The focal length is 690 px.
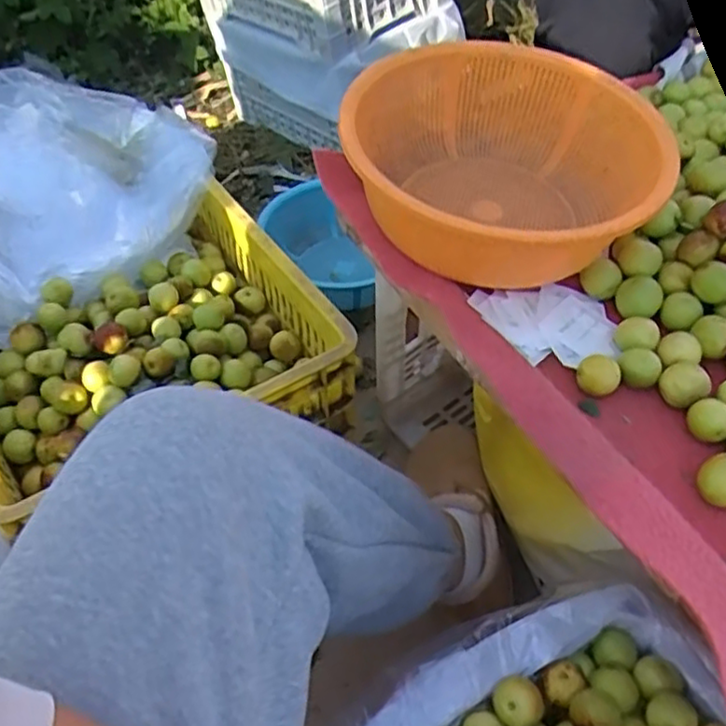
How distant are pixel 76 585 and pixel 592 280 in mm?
451

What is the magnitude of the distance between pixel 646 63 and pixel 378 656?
72.7cm

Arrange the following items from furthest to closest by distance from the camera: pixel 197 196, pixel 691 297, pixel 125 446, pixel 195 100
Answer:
pixel 195 100, pixel 197 196, pixel 691 297, pixel 125 446

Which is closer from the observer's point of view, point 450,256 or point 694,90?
point 450,256

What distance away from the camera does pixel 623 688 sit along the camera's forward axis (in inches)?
19.96

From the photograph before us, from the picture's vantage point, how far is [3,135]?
30.31 inches

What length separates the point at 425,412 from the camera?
953mm

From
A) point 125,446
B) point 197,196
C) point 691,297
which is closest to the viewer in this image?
point 125,446

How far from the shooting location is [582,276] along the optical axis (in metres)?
0.58

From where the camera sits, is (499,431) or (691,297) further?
(499,431)

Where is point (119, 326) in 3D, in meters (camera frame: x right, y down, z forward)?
(-0.262, -0.040, 0.740)

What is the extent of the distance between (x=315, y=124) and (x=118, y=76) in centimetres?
81.2

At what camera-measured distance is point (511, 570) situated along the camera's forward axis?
2.569 ft

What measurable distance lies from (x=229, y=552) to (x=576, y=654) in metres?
0.31

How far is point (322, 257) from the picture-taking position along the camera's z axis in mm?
1211

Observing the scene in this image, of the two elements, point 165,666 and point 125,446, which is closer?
point 165,666

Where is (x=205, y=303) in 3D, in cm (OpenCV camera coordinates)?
(-18.5, -7.0, 81.0)

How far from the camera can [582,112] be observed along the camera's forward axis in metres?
0.64

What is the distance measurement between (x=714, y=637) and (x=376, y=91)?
1.616ft

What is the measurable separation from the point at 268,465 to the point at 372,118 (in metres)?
0.36

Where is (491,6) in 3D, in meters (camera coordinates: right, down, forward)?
(0.270, -0.748, 1.445)

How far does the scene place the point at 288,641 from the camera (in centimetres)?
41.3

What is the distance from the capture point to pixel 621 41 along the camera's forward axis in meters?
0.74
